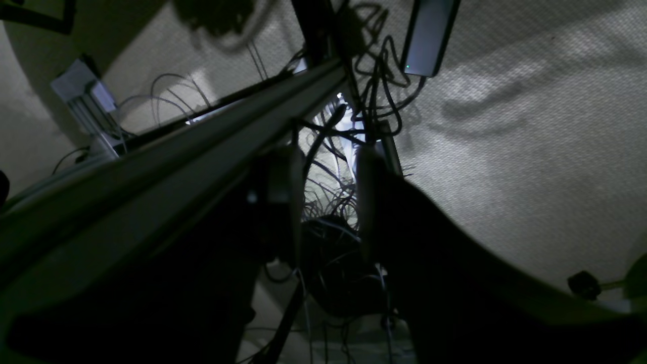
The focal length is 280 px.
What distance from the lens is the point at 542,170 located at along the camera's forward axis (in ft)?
1.839

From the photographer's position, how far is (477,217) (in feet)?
2.103

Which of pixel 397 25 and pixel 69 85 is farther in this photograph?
pixel 69 85

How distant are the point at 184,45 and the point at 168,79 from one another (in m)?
0.086

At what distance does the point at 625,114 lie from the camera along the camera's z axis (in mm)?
483

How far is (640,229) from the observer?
1.847 ft

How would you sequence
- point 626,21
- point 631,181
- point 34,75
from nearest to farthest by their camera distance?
1. point 626,21
2. point 631,181
3. point 34,75

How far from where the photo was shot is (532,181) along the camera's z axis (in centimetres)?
57.6

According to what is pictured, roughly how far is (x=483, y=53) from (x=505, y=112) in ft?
0.393

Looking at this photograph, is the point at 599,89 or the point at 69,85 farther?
the point at 69,85

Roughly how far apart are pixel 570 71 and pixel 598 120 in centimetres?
11.2

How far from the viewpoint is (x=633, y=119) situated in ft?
1.587

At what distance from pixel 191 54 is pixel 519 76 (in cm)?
62.3

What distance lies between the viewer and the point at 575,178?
55.2 centimetres

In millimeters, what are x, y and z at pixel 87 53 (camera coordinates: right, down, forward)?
(-520, -285, 604)

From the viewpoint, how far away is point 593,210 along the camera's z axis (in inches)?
22.48

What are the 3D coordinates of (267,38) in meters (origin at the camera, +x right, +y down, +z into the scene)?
(-0.103, -0.266, 0.510)

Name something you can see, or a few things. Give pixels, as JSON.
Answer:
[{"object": "similar rail", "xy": [202, 151]}]
